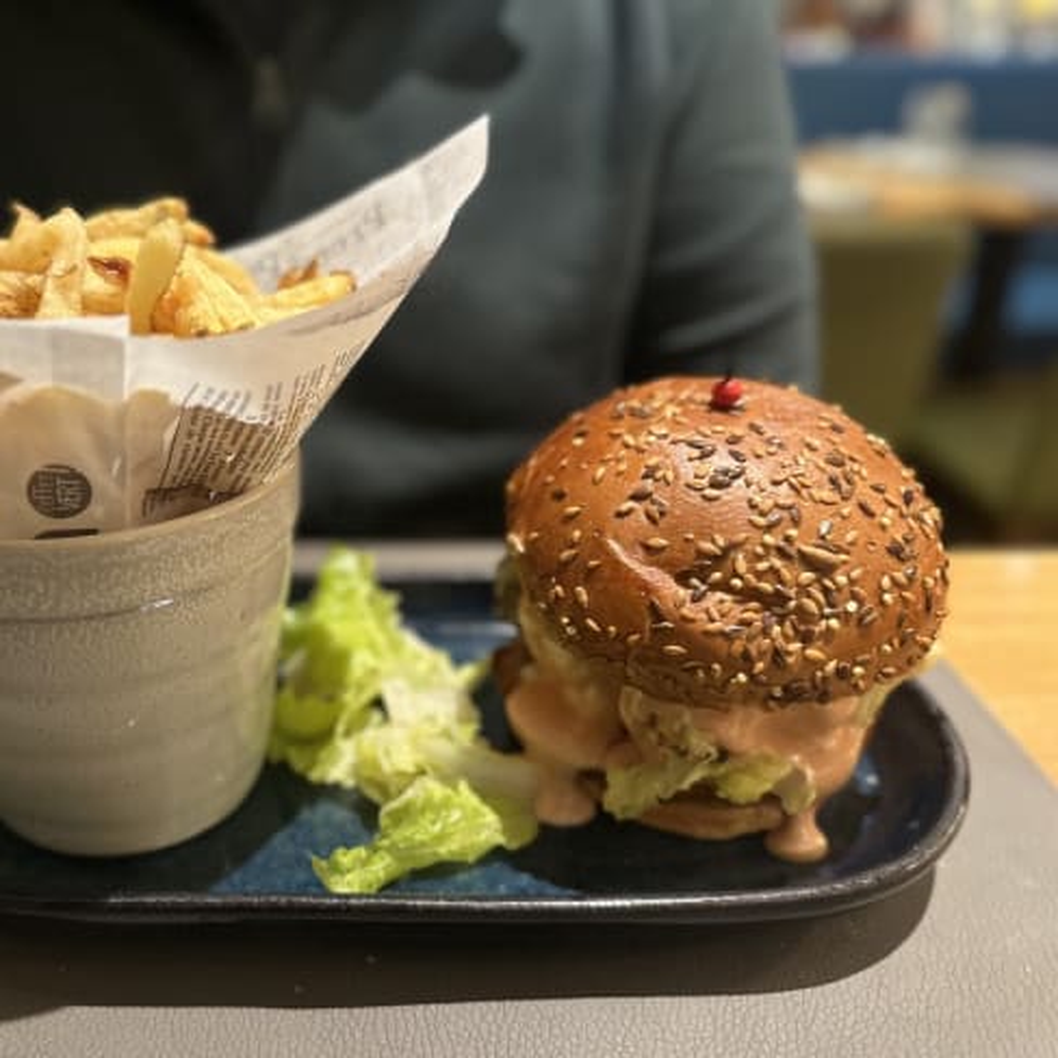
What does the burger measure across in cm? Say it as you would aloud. Eleven centimetres.
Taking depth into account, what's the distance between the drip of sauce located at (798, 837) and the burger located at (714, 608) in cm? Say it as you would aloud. Seven centimetres.
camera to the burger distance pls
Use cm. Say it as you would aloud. Forty-three centimetres.
